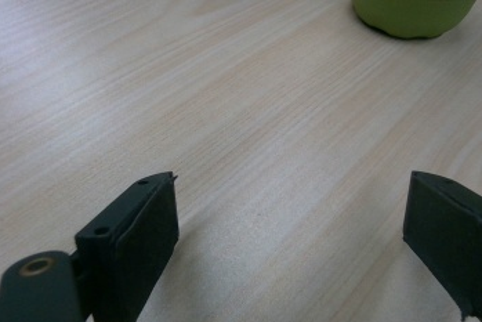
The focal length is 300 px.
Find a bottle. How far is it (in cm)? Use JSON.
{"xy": [413, 15], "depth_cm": 16.0}
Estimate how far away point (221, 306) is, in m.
0.099
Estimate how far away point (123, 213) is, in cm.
6.8
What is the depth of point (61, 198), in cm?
11.8
